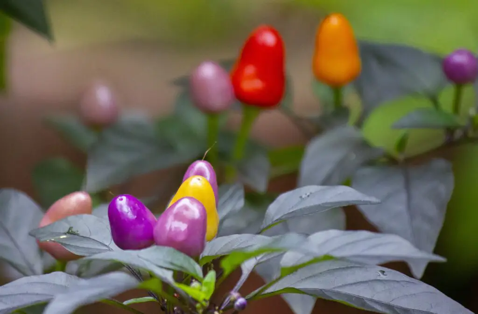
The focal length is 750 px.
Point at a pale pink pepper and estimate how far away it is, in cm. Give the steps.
Pixel: (211, 87)
Opposite edges: (202, 62), (219, 112)
Span in the image = sqrt((219 - 202)^2 + (112 - 62)^2) = 53 px
Real span: about 1.8 cm
Distance = focal length * real span / span in the image = 750 * 1.8 / 53 = 25.5 cm
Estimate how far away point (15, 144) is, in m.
0.350
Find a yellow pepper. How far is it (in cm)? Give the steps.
Pixel: (336, 52)
Opposite edges: (334, 13), (337, 86)
Span in the image = sqrt((337 - 334)^2 + (86 - 13)^2) = 73 px
Real span: about 2.6 cm
Distance = focal length * real span / span in the image = 750 * 2.6 / 73 = 26.7 cm
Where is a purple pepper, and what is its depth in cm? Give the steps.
Pixel: (183, 227)
Opposite edges: (176, 249), (192, 197)
Span in the image = sqrt((192 - 176)^2 + (249 - 197)^2) = 54 px
Real span: about 1.3 cm
Distance = focal length * real span / span in the image = 750 * 1.3 / 54 = 18.1 cm
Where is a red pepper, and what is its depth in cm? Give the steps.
Pixel: (260, 69)
Opposite edges: (256, 105), (267, 25)
Span in the image = sqrt((267 - 256)^2 + (105 - 25)^2) = 81 px
Real span: about 2.8 cm
Distance = focal length * real span / span in the image = 750 * 2.8 / 81 = 25.9 cm
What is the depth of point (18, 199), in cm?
23.2
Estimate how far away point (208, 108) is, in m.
0.265
